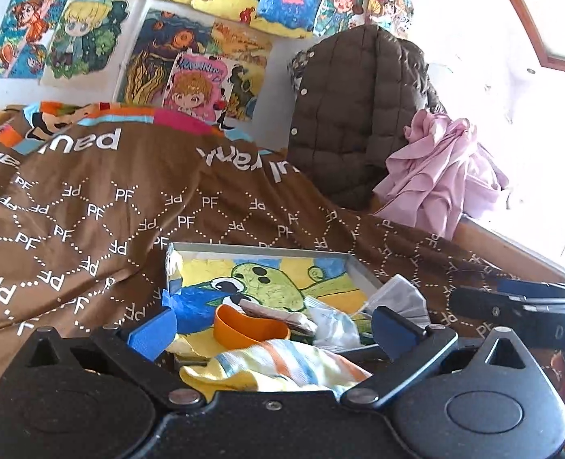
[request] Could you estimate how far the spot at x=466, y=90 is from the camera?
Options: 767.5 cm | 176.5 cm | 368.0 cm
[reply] 176.5 cm
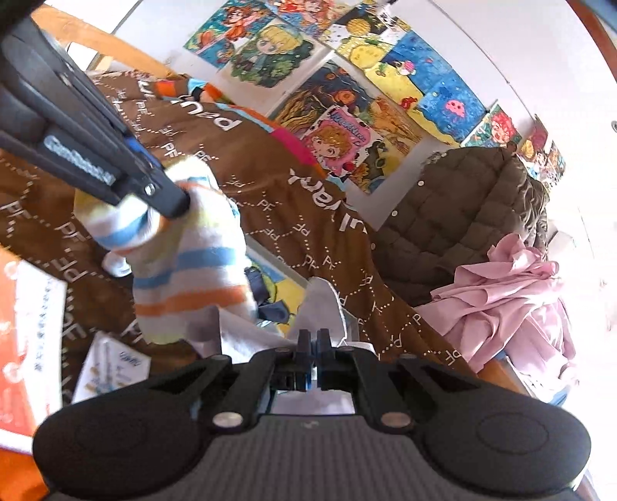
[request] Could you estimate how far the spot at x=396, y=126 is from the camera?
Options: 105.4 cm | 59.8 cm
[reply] 105.4 cm
